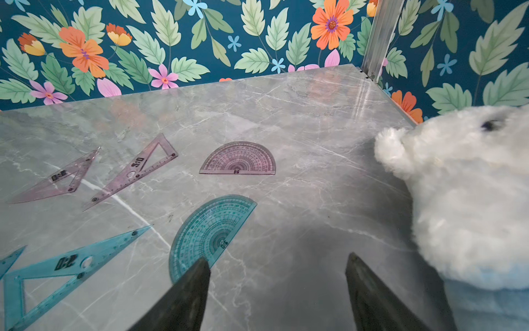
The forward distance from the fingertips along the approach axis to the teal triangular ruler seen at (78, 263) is 2.2 inches.
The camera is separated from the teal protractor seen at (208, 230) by 7.6 inches.
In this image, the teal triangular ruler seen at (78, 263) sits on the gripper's left.
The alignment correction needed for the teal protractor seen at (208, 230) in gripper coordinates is 2.7 inches left and 2.3 inches down.
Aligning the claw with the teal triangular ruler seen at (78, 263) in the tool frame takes 7.5 inches left and 3.0 inches down.
